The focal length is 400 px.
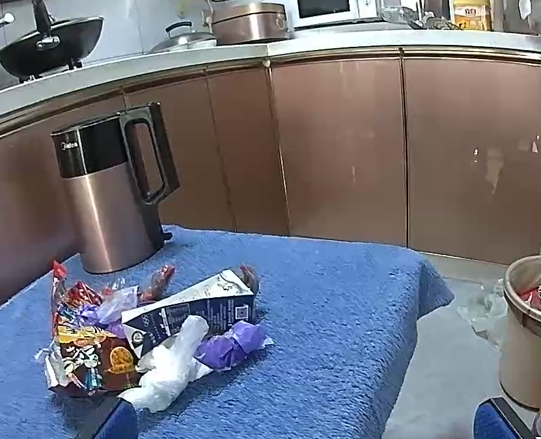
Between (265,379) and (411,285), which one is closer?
(265,379)

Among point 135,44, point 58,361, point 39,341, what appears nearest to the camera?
point 58,361

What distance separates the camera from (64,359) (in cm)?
31.3

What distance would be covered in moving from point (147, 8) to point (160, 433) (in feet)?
5.476

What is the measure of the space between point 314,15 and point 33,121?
138.9 centimetres

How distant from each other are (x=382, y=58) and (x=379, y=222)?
0.538 metres

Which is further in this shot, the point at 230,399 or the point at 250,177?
the point at 250,177

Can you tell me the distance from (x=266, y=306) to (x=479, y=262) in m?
0.975

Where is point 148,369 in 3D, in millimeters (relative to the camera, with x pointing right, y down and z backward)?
(-117, 136, -345)

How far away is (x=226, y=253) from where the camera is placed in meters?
0.594

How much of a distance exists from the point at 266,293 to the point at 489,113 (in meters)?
0.887

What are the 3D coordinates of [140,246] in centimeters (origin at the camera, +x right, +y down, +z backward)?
(-20.8, 3.9, -62.0)

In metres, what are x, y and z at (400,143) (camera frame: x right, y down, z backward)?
(0.387, -0.240, -1.159)

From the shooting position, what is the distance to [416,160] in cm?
115.1

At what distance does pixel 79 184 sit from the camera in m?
0.566

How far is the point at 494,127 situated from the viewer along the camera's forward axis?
3.230ft

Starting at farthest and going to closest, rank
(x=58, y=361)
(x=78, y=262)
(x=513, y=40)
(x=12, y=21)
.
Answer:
(x=12, y=21) > (x=513, y=40) > (x=78, y=262) > (x=58, y=361)

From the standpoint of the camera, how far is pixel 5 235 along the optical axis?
24.39 inches

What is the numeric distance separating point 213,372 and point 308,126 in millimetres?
1065

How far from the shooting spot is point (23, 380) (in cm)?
37.2

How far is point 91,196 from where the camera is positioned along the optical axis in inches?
22.50

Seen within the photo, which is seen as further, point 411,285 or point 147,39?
point 147,39

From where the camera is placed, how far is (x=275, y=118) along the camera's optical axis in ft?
4.454
